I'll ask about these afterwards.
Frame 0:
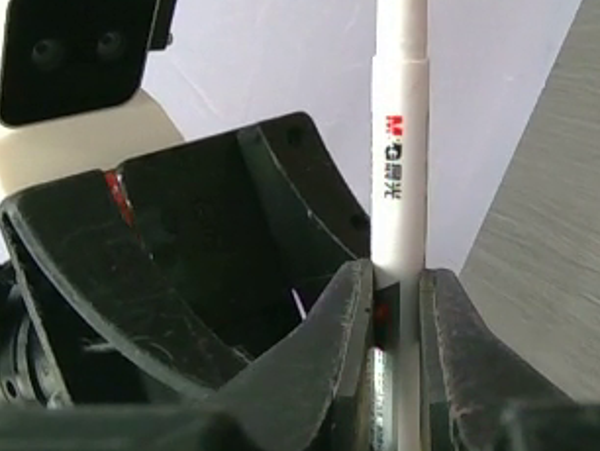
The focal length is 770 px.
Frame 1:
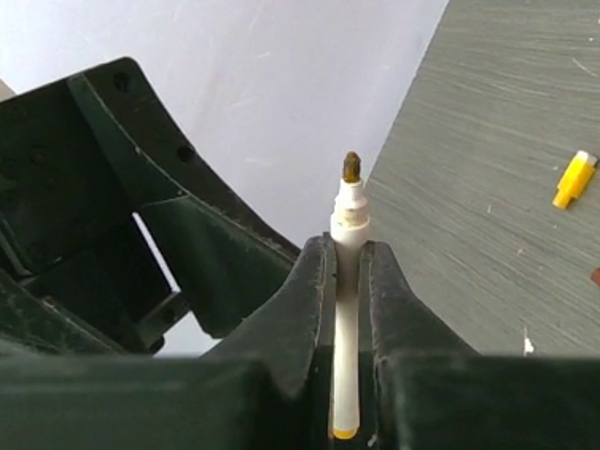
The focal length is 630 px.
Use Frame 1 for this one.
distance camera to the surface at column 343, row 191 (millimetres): 138
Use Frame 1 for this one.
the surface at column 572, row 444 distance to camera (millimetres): 31
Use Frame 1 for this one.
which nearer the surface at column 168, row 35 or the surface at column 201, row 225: surface at column 201, row 225
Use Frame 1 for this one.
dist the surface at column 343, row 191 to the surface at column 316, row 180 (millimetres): 601
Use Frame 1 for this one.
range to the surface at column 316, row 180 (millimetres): 737
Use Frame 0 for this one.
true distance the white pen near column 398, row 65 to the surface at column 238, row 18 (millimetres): 571
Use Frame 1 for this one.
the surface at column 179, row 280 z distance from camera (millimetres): 222
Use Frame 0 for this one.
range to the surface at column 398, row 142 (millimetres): 135
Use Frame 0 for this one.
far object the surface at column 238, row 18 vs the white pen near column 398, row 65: surface at column 238, row 18
